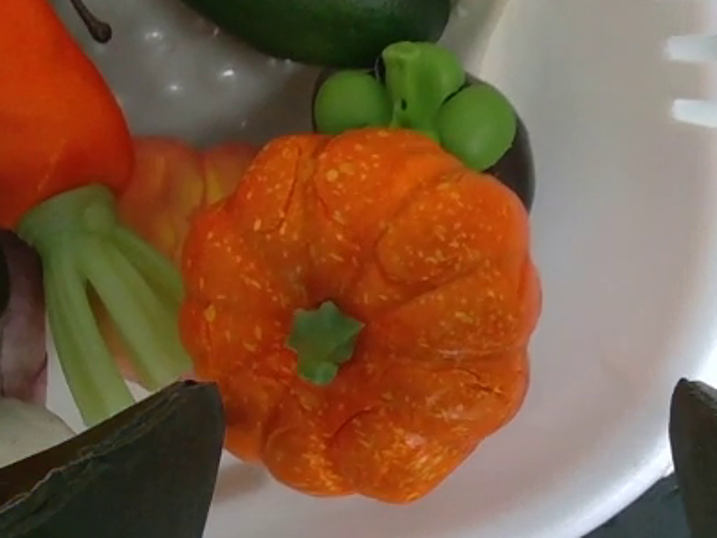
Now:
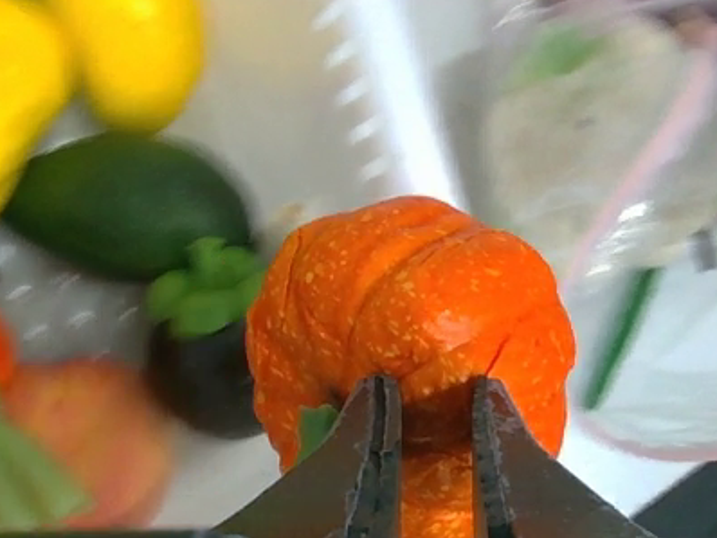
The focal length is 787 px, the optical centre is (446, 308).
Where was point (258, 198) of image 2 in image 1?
out of view
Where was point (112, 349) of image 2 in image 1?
[264, 120]
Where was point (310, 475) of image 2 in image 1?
on the gripper
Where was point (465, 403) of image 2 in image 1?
moved
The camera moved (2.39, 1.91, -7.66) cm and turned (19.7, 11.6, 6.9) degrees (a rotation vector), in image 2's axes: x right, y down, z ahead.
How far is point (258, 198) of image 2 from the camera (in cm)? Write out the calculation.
Same point in image 1: out of view, so can't triangulate
Depth: about 31.5 cm
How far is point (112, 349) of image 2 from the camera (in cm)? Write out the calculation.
Same point in image 1: (264, 120)
Lens distortion: small
Corrected for the turn = (264, 120) rotated by (-19.7, -11.6, -6.9) degrees = (83, 426)
Parallax in y = 426 - 349 = 77 px
Pixels from centre = 426 - 308 = 118 px
Depth = (focal length * move down - pixels from centre * move ahead) / parallax = (787 * 1.91 - 118 * (-7.66)) / 77 = (1503.17 - (-903.88)) / 77 = 2407.05 / 77 = 31.3 cm
